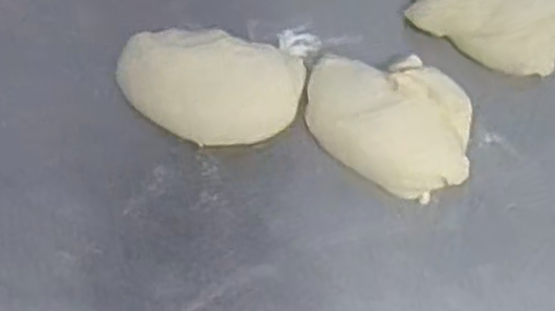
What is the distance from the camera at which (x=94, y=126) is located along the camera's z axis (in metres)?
0.568

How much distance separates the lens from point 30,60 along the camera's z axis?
1.918 ft

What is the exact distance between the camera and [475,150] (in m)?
0.565

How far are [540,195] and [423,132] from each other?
3.97 inches

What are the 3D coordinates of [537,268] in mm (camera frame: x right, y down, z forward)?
(185, 80, 546)

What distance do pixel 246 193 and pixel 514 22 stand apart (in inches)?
9.35

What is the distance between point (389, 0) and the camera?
634 millimetres

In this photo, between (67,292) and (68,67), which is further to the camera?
(68,67)

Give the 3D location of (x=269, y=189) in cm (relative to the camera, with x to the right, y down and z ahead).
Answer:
(-0.6, 2.4, 55.1)

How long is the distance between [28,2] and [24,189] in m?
0.156

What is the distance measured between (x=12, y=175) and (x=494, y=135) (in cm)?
36.4

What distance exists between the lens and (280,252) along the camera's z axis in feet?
1.765

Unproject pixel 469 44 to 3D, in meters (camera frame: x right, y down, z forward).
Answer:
(0.146, -0.085, 0.581)

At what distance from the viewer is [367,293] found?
53.2cm

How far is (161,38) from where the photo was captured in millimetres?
552

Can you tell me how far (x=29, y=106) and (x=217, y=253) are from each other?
18.8cm

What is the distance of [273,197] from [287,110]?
0.064 metres

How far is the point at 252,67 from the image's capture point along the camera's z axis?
545 millimetres

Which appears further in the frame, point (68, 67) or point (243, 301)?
point (68, 67)

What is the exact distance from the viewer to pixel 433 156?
1.776 ft
